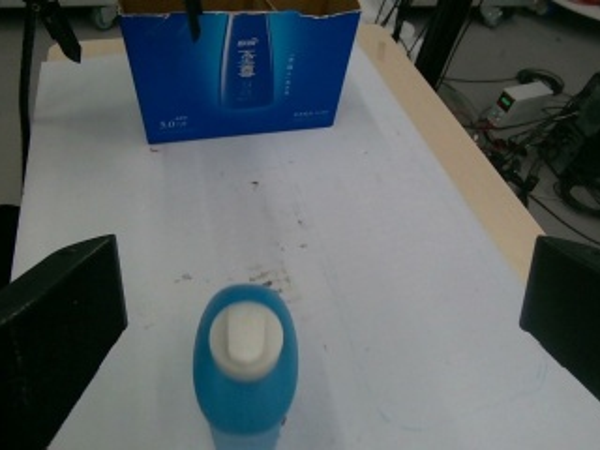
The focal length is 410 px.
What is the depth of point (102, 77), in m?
0.589
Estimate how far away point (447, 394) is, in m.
0.355
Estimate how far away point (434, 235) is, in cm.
46.2
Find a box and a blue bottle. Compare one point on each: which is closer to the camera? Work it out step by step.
Box: at (248, 79), depth ≈ 46.8 cm
Blue bottle: at (244, 345), depth ≈ 17.0 cm
Compare the depths: 17.0 < 46.8
Closer to the camera: blue bottle
